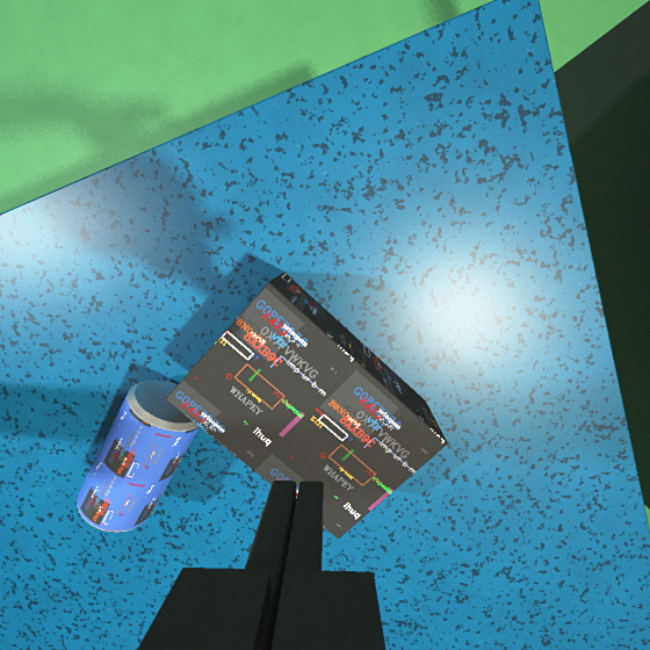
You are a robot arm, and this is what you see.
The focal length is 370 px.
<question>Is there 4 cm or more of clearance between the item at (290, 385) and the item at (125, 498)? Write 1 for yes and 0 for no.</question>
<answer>0</answer>
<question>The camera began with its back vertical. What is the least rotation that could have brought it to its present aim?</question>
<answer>76°.</answer>
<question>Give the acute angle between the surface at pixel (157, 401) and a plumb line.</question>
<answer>0°.</answer>
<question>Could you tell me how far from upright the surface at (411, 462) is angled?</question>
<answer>90°.</answer>
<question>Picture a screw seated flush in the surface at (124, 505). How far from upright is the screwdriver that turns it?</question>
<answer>23°.</answer>
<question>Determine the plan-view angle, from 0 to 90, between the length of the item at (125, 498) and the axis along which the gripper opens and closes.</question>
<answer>60°.</answer>
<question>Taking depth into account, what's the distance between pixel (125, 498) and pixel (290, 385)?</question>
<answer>18 cm.</answer>
